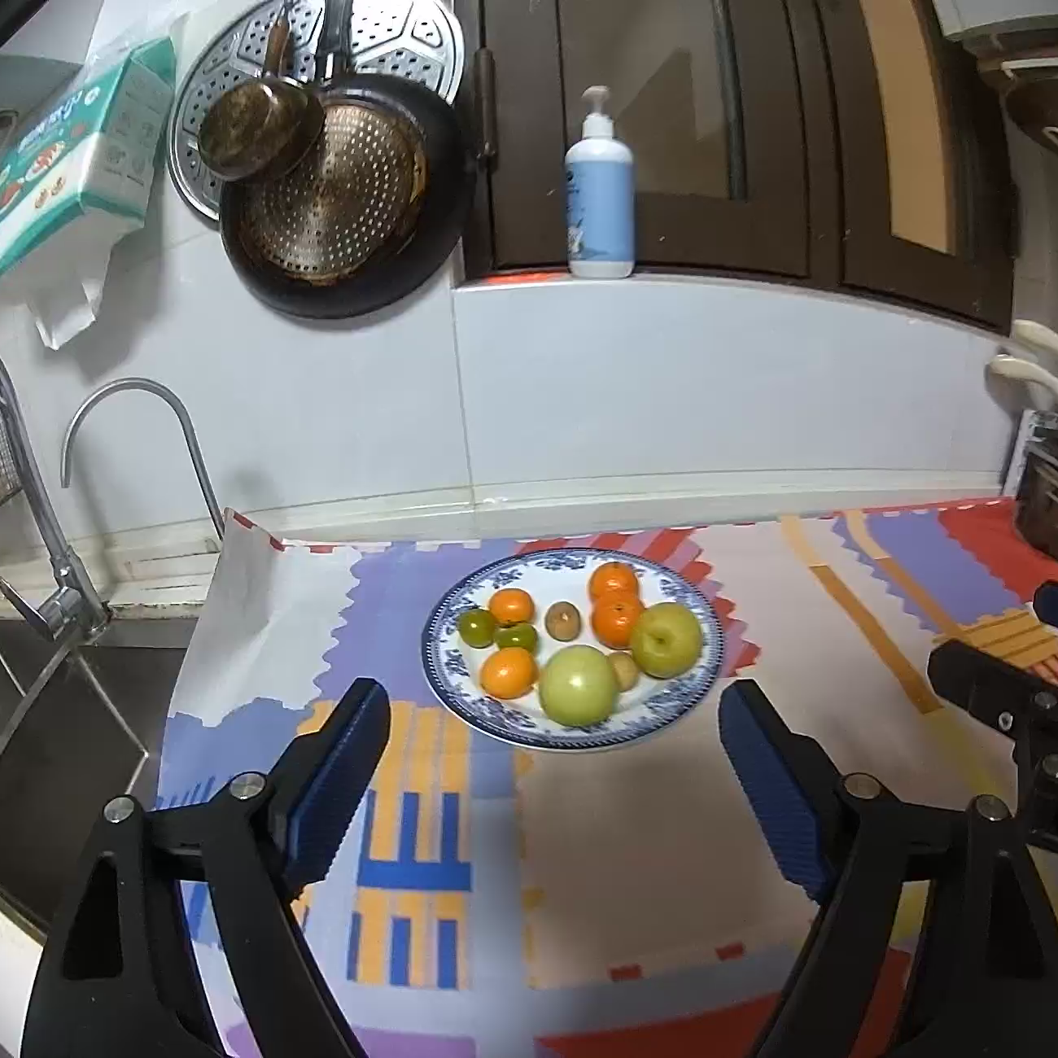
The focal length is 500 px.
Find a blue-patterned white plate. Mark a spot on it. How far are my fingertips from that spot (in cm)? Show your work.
Where the fingertips would meet: pixel (554, 682), depth ≈ 13.1 cm
Blue-patterned white plate: pixel (557, 574), depth ≈ 43.0 cm
Forward = object depth - fingertip depth = 43.0 - 13.1 = 29.9 cm
Right of the fingertips ≈ 0.2 cm
Down from the fingertips ≈ -1.5 cm
Total distance = √(forward² + right² + down²) = √(29.9² + 0.2² + (-1.5)²) = 29.9 cm
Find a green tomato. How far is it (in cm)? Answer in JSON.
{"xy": [476, 626], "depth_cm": 35.0}
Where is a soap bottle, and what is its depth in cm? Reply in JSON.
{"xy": [598, 163], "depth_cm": 32.5}
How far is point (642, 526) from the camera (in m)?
0.48
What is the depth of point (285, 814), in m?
0.06
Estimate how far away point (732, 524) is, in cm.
48.5
